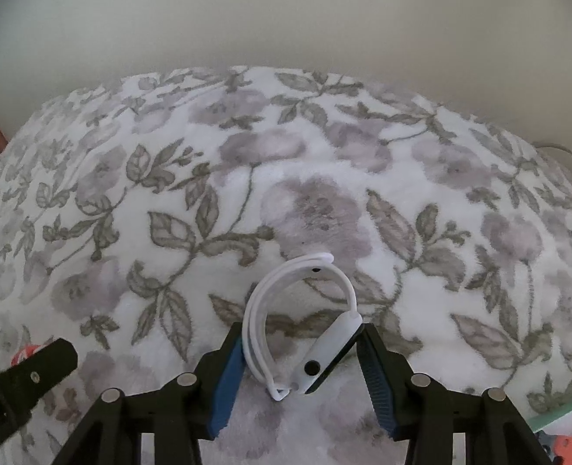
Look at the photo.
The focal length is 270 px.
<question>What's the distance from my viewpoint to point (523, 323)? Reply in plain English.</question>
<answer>The depth is 11.8 centimetres.</answer>
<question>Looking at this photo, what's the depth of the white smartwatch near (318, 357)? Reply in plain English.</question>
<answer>9.1 centimetres, roughly.</answer>
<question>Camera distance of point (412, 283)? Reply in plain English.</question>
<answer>Roughly 14.0 centimetres from the viewpoint.</answer>
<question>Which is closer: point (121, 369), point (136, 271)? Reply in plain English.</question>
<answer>It's point (121, 369).</answer>
